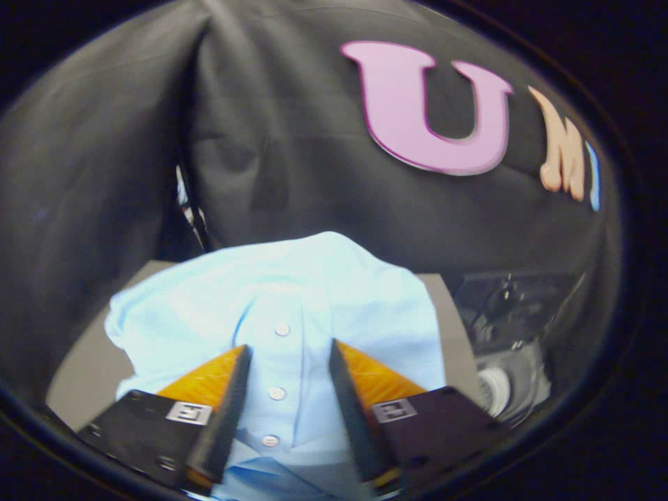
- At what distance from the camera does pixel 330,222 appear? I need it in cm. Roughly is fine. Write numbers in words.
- Forty-seven centimetres
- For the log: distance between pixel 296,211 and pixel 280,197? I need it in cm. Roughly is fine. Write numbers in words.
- Five centimetres
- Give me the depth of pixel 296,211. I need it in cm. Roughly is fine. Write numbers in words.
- Forty-four centimetres
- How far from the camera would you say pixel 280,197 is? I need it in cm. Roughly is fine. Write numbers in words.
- Forty-one centimetres
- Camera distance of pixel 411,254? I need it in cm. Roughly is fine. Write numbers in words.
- Fifty centimetres
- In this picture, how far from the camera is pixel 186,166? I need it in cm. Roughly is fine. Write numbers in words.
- Thirty centimetres
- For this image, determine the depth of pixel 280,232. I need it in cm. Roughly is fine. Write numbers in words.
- Forty-five centimetres
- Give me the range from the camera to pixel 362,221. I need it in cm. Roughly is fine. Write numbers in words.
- Forty-six centimetres
